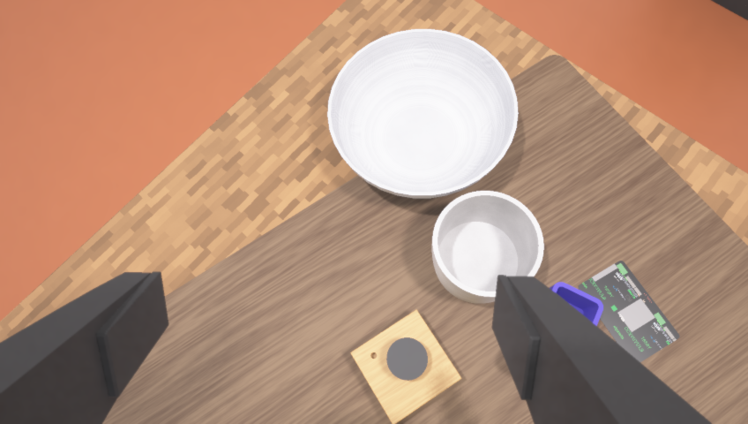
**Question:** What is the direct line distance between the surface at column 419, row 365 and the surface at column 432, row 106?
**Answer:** 28.3 cm

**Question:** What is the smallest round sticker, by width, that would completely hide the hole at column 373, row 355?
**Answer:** 0.6 cm

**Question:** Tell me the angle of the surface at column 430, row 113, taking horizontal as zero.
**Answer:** 1°

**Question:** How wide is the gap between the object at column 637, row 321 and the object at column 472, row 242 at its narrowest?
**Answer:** 5.6 cm

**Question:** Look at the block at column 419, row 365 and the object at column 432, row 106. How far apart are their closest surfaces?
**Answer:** 10.4 cm

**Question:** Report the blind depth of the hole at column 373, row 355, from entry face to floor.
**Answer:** 0.9 cm

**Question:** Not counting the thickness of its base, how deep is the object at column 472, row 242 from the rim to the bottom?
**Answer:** 6.6 cm

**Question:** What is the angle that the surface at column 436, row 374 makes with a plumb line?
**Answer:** 90°

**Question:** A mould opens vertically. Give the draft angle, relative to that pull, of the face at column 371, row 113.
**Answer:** 54°

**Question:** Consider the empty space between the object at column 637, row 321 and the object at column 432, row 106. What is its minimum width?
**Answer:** 14.3 cm

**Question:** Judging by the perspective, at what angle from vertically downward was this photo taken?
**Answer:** 19°

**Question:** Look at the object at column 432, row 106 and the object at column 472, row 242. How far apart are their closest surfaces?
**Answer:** 0.8 cm

